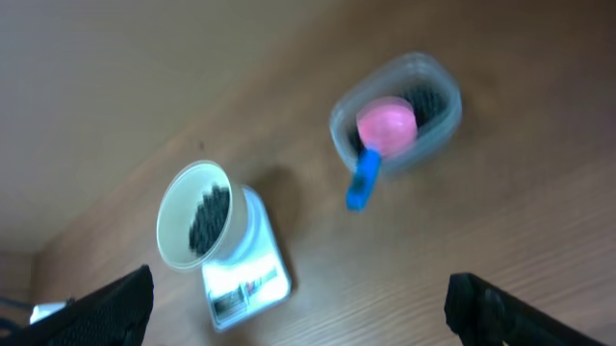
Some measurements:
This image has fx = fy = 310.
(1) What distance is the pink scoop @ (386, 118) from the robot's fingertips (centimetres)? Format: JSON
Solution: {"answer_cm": 36.8}
